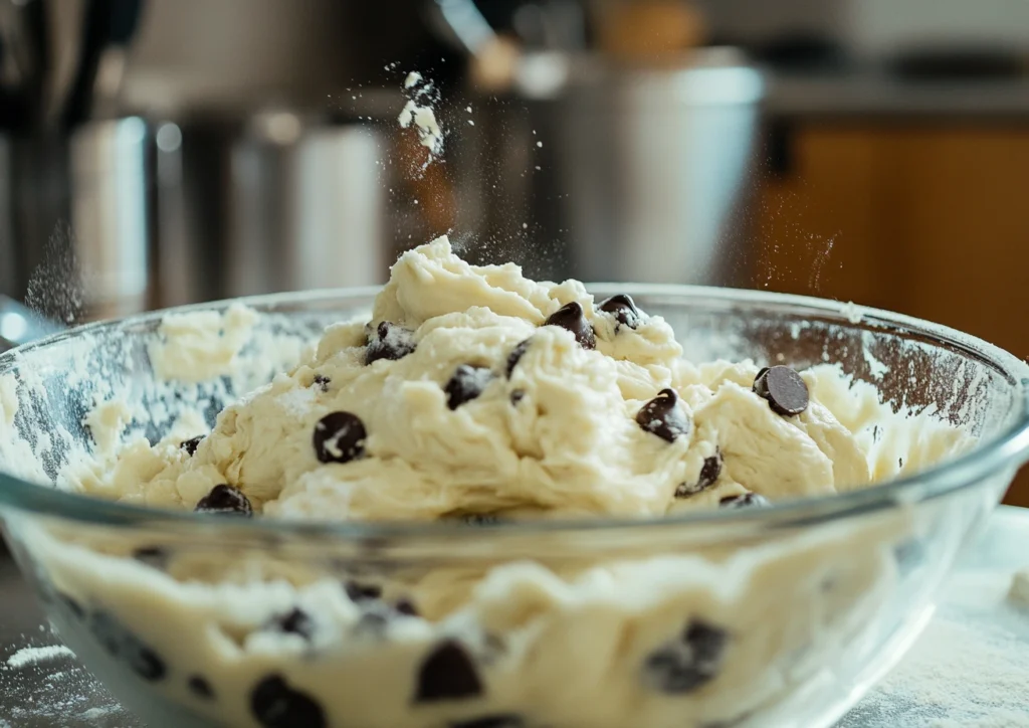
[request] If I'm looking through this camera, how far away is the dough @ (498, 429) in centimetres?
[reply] 37.2 cm
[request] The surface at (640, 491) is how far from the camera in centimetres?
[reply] 36.9 cm
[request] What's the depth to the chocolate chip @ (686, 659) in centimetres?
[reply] 32.4 cm
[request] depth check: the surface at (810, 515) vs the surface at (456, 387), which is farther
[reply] the surface at (456, 387)
